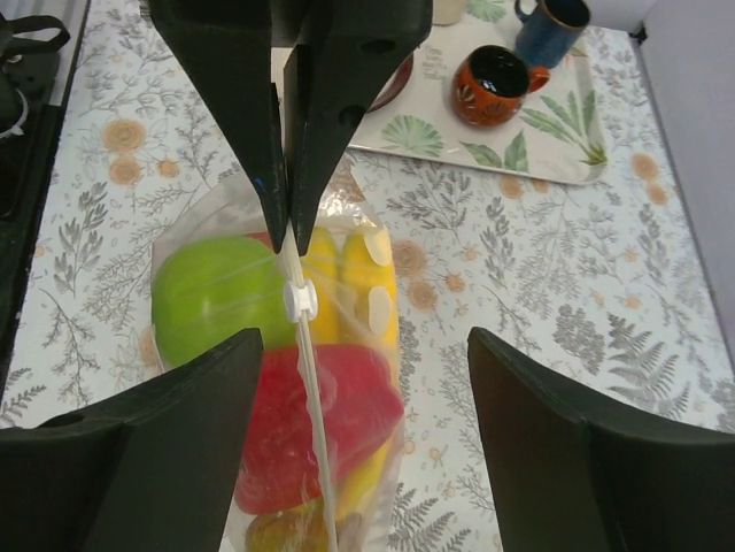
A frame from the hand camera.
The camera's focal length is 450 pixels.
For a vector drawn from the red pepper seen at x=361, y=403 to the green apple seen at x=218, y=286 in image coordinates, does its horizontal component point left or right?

left

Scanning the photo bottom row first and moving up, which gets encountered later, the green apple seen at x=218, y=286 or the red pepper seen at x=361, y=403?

the green apple

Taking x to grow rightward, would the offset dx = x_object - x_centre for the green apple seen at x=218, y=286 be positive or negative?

negative

